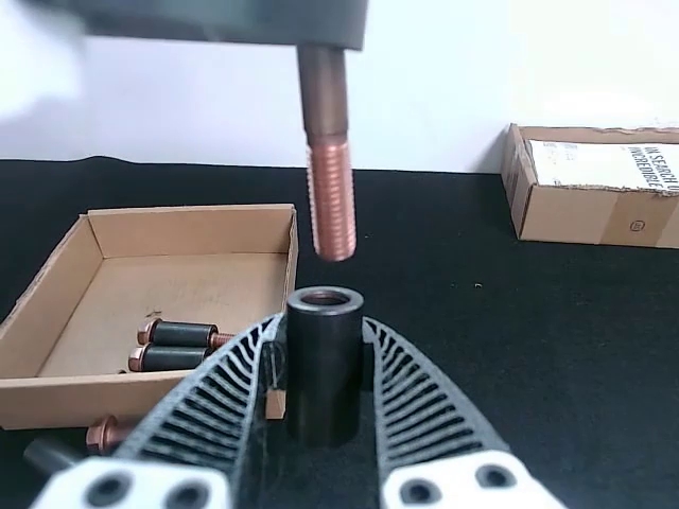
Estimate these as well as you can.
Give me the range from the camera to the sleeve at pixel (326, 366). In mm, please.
Estimated at 120 millimetres.
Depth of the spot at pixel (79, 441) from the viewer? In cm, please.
25.8 centimetres from the camera.
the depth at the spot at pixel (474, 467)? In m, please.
About 0.077 metres from the camera.
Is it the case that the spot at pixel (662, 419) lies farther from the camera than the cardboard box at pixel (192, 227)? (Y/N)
N
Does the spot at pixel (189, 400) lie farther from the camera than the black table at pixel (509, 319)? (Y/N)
N
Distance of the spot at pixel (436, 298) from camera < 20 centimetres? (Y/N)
N
